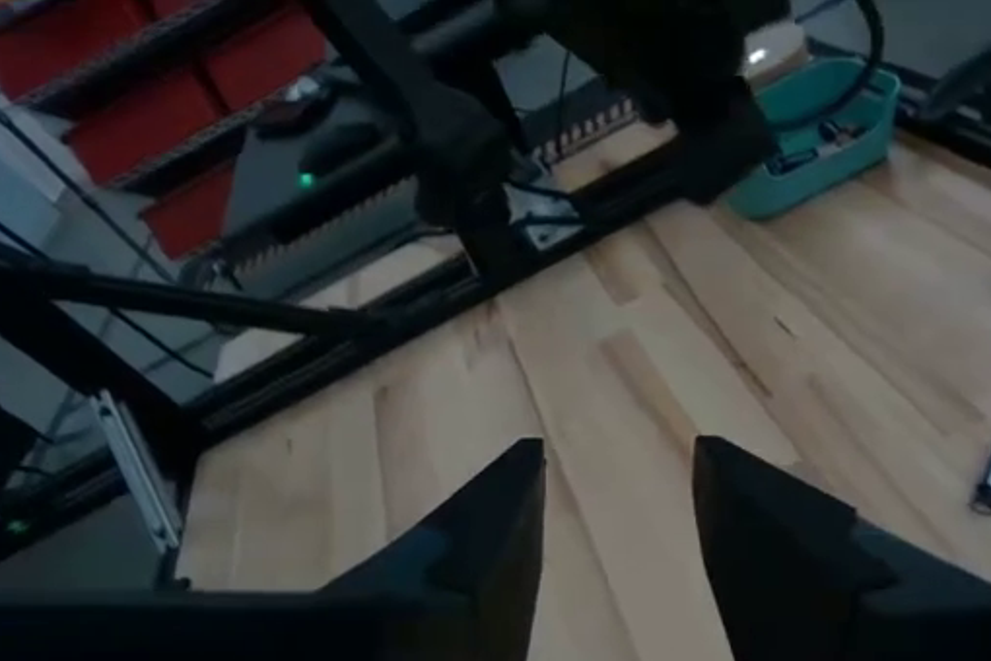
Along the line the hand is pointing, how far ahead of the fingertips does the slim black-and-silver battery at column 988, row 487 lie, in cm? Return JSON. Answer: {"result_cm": 17.5}
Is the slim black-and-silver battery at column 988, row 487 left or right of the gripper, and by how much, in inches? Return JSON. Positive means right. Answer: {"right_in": 8.2}
